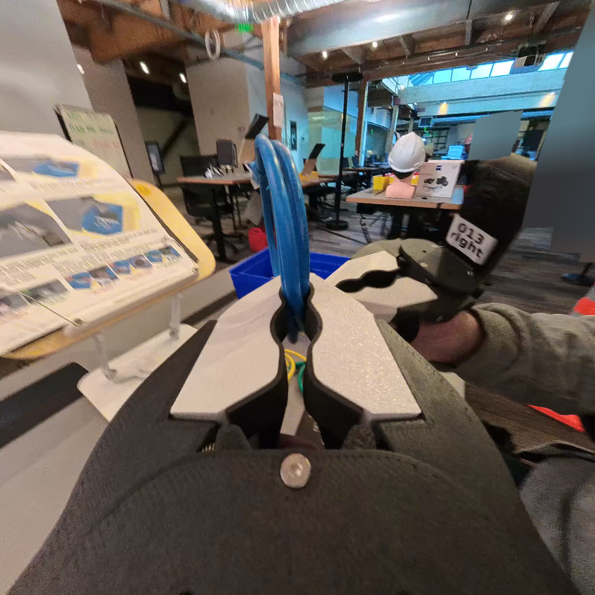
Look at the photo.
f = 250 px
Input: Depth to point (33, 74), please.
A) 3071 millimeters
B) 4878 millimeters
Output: A
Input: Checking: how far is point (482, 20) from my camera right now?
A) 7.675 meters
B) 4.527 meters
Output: B
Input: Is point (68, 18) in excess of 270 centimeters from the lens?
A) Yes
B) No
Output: A
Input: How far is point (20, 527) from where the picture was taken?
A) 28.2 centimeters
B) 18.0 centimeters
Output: A
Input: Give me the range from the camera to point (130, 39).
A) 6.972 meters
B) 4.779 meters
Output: B
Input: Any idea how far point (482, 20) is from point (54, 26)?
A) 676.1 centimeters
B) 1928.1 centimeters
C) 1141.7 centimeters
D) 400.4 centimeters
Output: A
